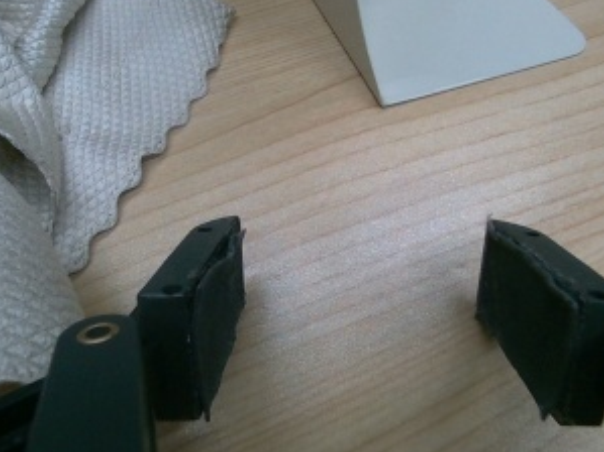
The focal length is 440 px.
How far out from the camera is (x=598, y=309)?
0.061 metres

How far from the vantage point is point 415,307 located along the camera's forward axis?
106 millimetres

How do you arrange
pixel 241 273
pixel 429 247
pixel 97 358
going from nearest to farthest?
1. pixel 97 358
2. pixel 241 273
3. pixel 429 247

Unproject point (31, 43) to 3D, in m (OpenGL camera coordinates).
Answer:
(-0.088, 0.060, -0.145)

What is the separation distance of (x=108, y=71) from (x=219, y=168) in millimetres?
59

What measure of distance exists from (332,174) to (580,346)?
0.080m

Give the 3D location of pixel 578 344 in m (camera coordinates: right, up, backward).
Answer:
(0.041, -0.017, -0.062)

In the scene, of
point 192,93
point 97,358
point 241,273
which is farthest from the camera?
point 192,93

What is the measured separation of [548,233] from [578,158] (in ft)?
0.099

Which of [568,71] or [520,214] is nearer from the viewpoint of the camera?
[520,214]

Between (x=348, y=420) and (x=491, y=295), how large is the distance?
0.133 ft

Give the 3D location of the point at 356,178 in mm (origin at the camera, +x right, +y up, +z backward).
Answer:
(16, 14, -126)

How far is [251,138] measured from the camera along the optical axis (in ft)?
0.443

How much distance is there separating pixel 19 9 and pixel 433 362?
0.178m

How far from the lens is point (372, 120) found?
0.451 feet

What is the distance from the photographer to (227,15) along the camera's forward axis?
162 millimetres

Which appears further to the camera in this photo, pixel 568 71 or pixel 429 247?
pixel 568 71

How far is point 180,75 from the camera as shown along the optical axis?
0.480ft

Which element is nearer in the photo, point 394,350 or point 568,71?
point 394,350

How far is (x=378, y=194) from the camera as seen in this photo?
0.123 meters

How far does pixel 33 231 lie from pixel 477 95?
13.1 centimetres

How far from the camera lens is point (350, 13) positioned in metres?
0.144

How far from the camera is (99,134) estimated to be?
13.7 centimetres
